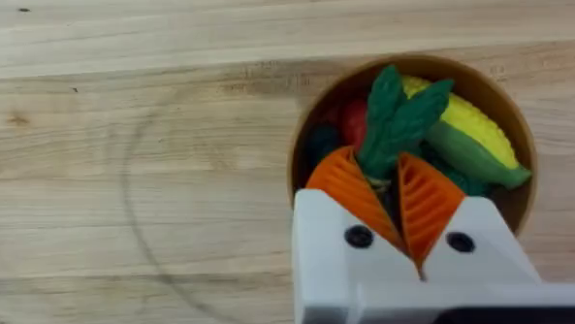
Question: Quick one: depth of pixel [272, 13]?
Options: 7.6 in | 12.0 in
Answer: 12.0 in

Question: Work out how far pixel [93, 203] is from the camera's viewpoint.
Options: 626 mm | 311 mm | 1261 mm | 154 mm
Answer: 311 mm

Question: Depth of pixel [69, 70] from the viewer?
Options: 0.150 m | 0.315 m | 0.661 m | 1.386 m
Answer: 0.315 m

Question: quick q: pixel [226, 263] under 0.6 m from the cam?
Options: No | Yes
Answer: Yes

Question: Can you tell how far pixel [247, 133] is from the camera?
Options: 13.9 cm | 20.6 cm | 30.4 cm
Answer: 30.4 cm

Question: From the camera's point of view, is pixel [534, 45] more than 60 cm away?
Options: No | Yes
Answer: No

